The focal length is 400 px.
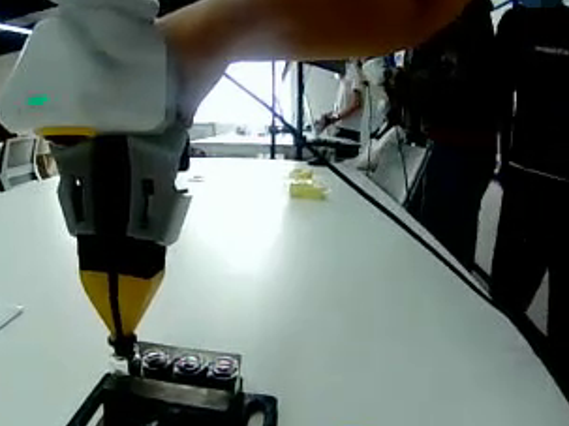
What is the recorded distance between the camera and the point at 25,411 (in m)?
0.212

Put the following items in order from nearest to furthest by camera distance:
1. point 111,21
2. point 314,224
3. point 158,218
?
point 111,21 → point 158,218 → point 314,224

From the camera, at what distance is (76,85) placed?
0.158 metres

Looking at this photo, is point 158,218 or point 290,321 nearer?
point 158,218

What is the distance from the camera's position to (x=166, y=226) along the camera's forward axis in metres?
0.211

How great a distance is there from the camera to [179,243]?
2.031 ft

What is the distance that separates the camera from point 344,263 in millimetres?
583

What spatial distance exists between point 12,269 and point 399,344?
509mm

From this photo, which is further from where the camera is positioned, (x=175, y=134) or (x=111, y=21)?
(x=175, y=134)

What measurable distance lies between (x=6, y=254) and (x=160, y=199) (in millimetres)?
485

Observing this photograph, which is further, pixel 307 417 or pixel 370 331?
pixel 370 331

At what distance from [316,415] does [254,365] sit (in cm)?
7.9

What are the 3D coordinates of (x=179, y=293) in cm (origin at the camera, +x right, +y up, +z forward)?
(-12.1, -9.4, 44.0)

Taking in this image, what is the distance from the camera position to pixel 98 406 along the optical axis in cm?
23.6

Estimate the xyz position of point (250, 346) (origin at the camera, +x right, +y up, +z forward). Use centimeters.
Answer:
(-2.8, -12.1, 34.6)

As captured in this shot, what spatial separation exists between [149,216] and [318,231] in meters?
0.552

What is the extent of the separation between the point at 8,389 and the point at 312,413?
240mm

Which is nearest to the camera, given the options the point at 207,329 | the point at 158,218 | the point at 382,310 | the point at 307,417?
the point at 158,218

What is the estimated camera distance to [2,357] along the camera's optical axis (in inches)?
10.51

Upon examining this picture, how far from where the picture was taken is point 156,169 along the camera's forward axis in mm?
203

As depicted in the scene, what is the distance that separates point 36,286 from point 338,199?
78.6 centimetres

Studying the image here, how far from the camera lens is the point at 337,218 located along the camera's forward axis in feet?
2.776

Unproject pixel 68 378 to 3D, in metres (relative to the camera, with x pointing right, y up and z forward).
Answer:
(-0.168, -0.133, 0.261)
